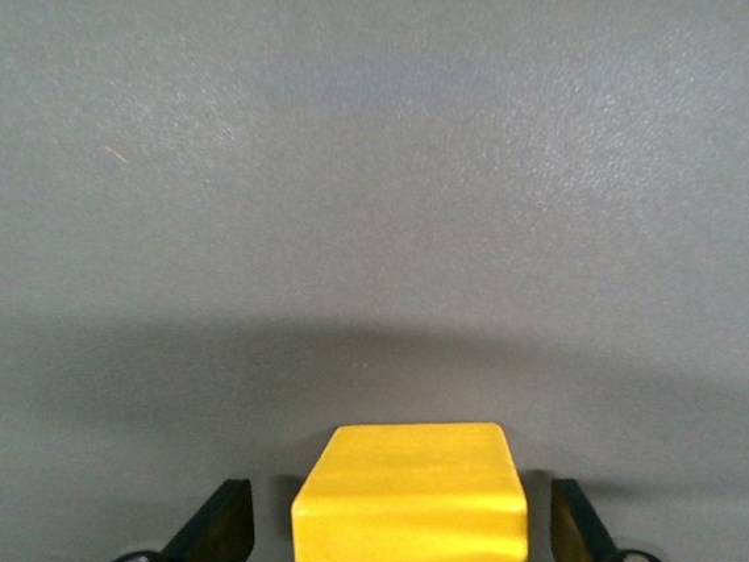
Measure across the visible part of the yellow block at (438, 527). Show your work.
Actual size ≈ 4.9 cm
Edges: (294, 527), (525, 527)
Size in the image = 525 − 294 = 231 px
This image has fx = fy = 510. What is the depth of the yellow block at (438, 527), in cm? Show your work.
Depth = focal length × actual size ÷ size in the image = 510 × 4.9 ÷ 231 = 10.8 cm
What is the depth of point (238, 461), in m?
0.157
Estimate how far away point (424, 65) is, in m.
0.144
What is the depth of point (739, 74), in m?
0.144
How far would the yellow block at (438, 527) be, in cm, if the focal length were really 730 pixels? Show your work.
Depth = focal length × actual size ÷ size in the image = 730 × 4.9 ÷ 231 = 15.5 cm
